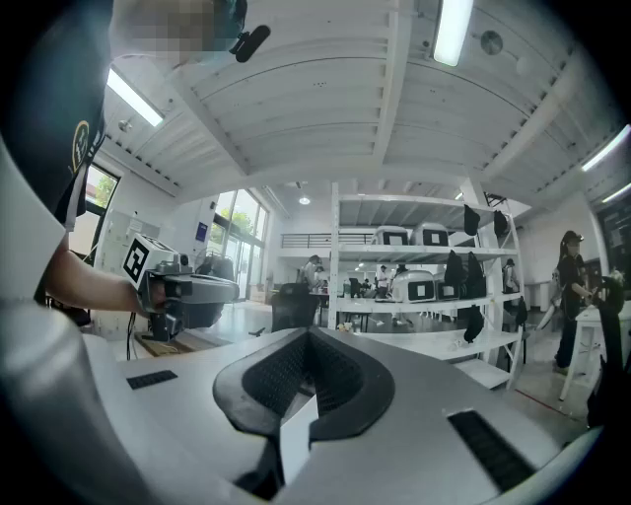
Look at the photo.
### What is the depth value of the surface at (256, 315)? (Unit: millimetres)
3741 mm

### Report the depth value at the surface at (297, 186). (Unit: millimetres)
5320 mm

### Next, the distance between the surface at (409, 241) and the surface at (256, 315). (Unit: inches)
155.0 in

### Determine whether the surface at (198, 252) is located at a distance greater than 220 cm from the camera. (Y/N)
Y

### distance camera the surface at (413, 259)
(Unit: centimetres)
148.8 cm

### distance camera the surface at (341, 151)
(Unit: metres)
1.792 m

